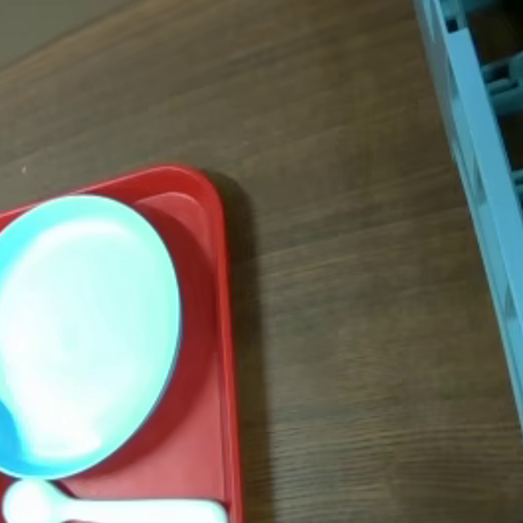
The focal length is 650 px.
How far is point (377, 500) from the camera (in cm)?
31.8
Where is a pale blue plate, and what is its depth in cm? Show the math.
Location: (64, 331)
Edge pixels: (62, 199), (62, 476)
Size in pixels = 476 - 199 = 277 px
True size ≈ 18.3 cm
Depth = focal length · true size / size in pixels = 650 · 18.3 / 277 = 42.9 cm
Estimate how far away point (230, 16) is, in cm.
44.1
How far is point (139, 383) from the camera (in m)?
0.391
